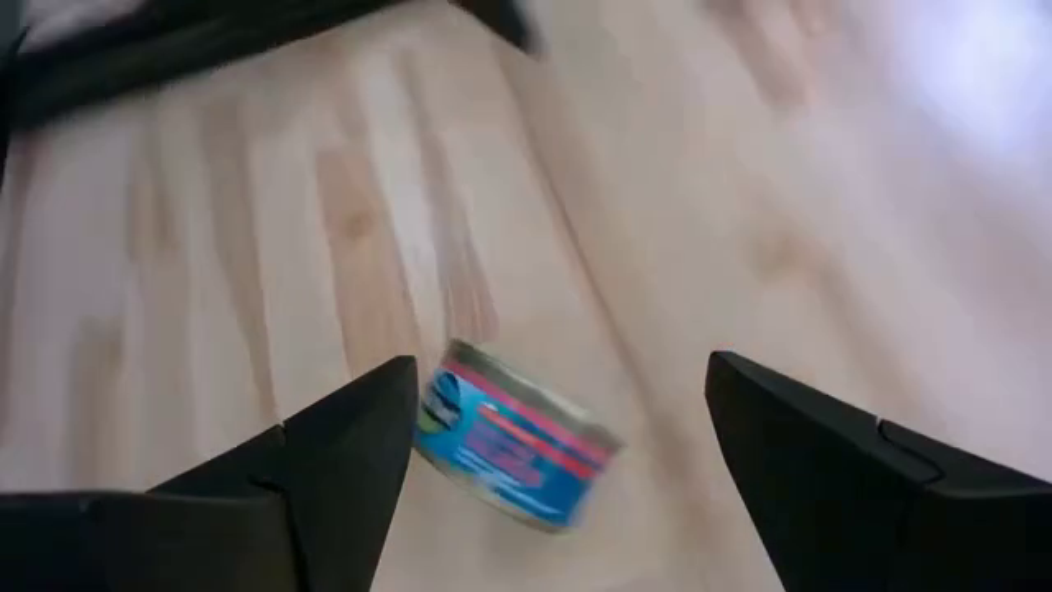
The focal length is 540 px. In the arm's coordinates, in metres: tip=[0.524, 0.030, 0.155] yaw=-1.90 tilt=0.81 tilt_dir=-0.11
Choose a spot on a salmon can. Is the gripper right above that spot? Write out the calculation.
Salmon can: at (505, 436)
Spot straight below the gripper: (622, 469)
Gap right in the picture ≈ -0.035 m
Gap up in the picture ≈ 0.003 m
Picture right, in the arm's axes = (cos(yaw), sin(yaw)) = (cos(-1.90), sin(-1.90)) = (-0.323, -0.946)
Picture up, in the arm's axes = (-sin(yaw), cos(yaw)) = (0.946, -0.323)
Move = gap right × picture right + gap up × picture up = -0.035 × (-0.323, -0.946) + 0.003 × (0.946, -0.323) = (0.014, 0.032) m
Goal = tip + move = (0.524, 0.030) + (0.014, 0.032) = (0.538, 0.062) m
Distance to move = √(0.014² + 0.032²) = 0.035 m
Lined up (within 0.02 m)? 0.035 ≥ 0.02, so no
